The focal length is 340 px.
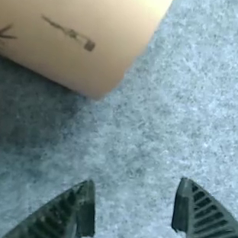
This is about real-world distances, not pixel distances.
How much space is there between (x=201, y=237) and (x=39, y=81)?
3.42 inches

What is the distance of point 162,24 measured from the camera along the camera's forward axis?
0.16 m

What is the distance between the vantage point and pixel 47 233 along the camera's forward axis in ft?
0.31

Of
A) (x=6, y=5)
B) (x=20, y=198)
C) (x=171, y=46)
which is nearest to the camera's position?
(x=6, y=5)

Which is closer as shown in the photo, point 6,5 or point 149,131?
point 6,5

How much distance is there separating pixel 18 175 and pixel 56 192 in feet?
0.05

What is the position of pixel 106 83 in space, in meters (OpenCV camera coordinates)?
(-0.004, -0.011, 0.108)

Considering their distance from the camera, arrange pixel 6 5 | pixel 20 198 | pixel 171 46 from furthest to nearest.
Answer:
pixel 171 46 → pixel 20 198 → pixel 6 5

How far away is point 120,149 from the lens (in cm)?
14.3

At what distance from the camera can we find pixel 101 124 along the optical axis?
5.63 inches

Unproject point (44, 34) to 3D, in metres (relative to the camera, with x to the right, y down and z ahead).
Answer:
(-0.021, -0.024, 0.099)

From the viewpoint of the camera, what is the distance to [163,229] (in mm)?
141

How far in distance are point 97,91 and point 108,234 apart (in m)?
0.06

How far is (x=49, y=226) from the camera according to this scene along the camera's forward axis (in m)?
0.10

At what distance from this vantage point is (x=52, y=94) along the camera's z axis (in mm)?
140

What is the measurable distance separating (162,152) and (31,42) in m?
0.07

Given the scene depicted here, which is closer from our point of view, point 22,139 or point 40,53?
point 40,53

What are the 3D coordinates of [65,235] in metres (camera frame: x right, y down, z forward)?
(-0.015, 0.032, 0.095)

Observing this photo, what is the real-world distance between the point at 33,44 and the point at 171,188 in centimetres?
8.2

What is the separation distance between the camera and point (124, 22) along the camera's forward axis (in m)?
0.10

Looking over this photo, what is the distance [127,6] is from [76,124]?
5.8cm

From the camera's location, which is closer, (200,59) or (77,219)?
(77,219)

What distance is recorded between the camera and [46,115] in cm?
13.8
